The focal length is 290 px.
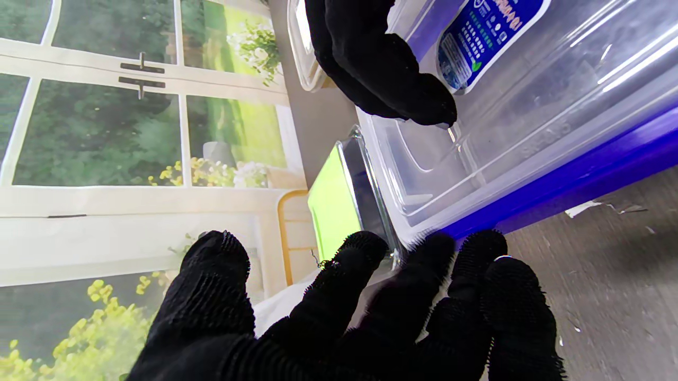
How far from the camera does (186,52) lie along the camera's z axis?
588 millimetres

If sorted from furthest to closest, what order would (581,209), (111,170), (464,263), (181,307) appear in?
(111,170) → (581,209) → (464,263) → (181,307)

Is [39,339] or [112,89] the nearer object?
[39,339]

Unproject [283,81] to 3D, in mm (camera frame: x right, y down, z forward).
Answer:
(-106, -268, 643)

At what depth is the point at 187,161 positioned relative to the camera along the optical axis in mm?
476

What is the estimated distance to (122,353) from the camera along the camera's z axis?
337 mm

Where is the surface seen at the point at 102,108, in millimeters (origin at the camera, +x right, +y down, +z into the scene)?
(-366, -151, 459)

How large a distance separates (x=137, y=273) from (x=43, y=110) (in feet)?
0.945

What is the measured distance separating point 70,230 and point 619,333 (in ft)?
1.702

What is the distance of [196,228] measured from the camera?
436mm

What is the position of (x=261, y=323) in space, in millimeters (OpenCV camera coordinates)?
(-102, 178, 427)

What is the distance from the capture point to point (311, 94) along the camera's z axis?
485mm

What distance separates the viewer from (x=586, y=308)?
0.145 metres

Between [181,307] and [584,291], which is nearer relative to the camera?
[181,307]

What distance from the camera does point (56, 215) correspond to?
0.363 m

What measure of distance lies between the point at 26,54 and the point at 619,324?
0.752 meters

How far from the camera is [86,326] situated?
33.0 centimetres

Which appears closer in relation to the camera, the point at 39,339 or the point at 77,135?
the point at 39,339

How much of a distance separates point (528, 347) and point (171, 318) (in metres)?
0.100

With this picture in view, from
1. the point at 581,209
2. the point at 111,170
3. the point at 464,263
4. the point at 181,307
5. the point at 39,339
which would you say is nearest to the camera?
the point at 181,307

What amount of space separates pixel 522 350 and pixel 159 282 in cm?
41.6

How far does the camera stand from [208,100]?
1.822 feet

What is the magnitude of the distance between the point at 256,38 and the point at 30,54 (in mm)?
404
